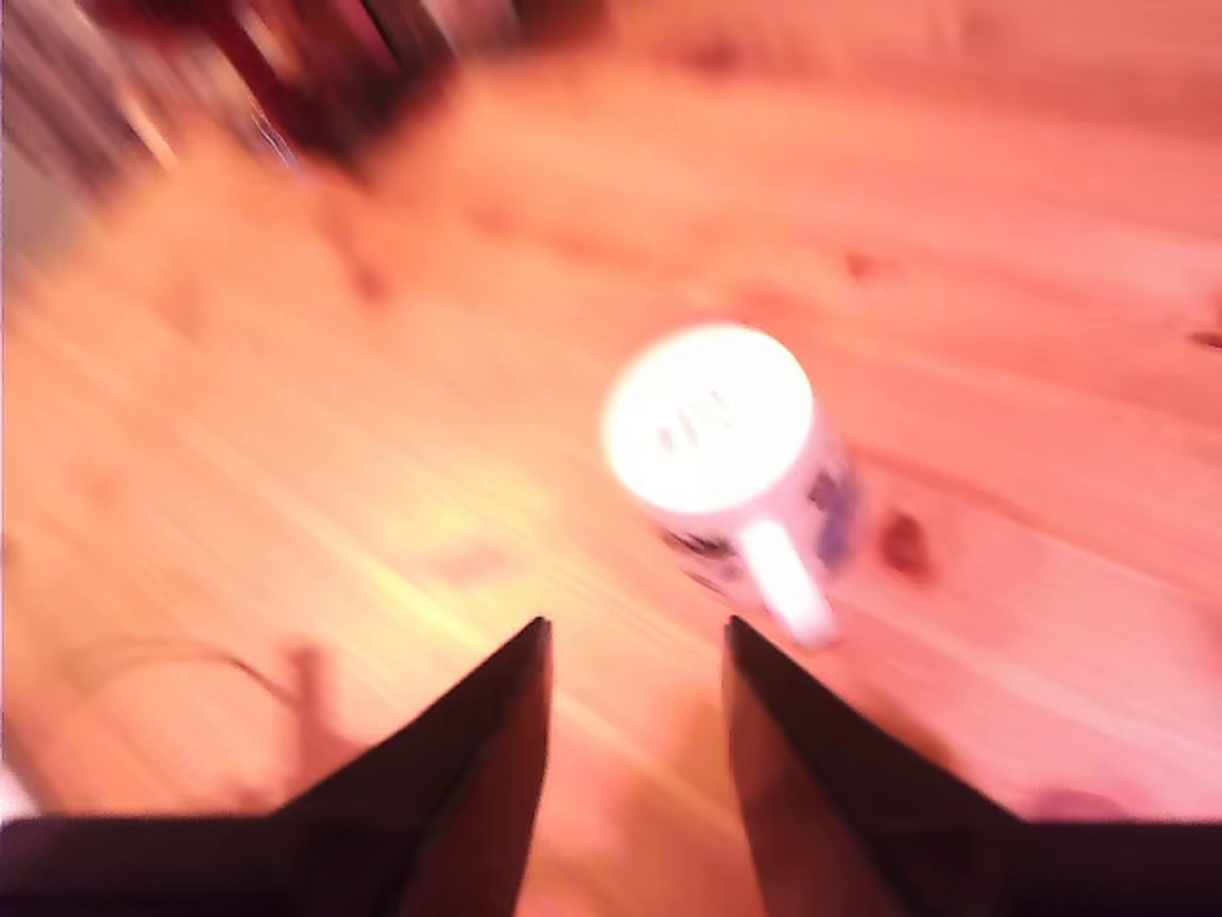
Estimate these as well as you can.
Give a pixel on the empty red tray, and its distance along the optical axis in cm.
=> The camera can't see the empty red tray from here.
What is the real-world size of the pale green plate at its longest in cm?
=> I don't see the pale green plate anywhere in the frame.
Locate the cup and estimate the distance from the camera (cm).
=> [726, 440], 28.9 centimeters
